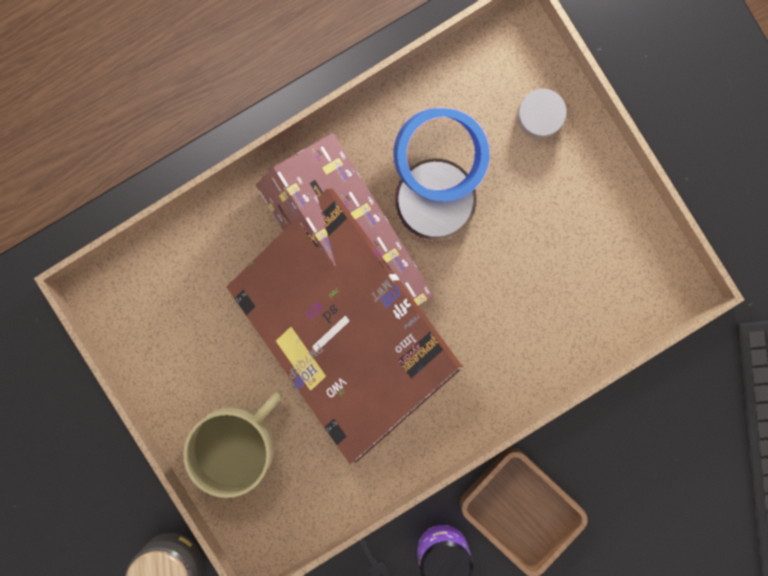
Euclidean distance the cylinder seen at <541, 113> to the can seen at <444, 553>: 1.5 feet
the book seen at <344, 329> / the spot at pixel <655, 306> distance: 1.1 feet
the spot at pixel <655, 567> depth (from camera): 6.7 feet
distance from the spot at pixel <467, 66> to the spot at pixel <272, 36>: 2.7 feet
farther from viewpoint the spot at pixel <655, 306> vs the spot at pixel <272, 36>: the spot at pixel <272, 36>
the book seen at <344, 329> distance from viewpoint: 6.3 feet
